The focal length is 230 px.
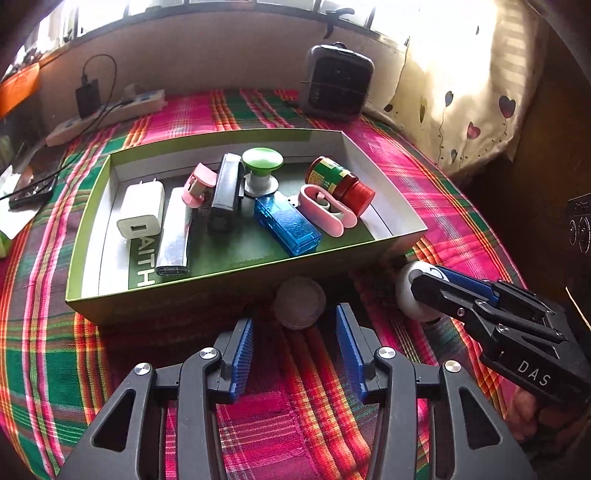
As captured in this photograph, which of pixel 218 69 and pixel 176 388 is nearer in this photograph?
pixel 176 388

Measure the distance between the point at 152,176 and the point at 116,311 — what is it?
0.453 ft

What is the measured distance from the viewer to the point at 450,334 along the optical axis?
14.2cm

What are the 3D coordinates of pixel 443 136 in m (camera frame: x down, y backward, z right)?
(-0.284, -0.422, 0.366)

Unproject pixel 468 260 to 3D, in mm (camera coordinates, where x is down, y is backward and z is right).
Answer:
(11, -199, 193)

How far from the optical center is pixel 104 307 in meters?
0.084

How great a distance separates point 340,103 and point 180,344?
389mm

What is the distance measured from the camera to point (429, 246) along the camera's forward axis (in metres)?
0.196

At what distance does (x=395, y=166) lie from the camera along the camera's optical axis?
0.942 ft

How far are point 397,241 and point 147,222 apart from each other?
0.174m

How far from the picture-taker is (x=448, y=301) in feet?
0.346

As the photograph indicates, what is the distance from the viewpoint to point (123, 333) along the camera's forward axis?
0.100 meters

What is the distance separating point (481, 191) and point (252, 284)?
91.5 centimetres

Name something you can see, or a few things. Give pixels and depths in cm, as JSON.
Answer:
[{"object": "round pale lid", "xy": [299, 302], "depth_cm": 12.0}, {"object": "open green box", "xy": [229, 295], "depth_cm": 12.0}]

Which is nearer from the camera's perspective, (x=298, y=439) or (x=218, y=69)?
(x=298, y=439)

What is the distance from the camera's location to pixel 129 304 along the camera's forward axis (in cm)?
9.1

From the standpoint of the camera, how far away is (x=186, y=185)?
0.473 ft
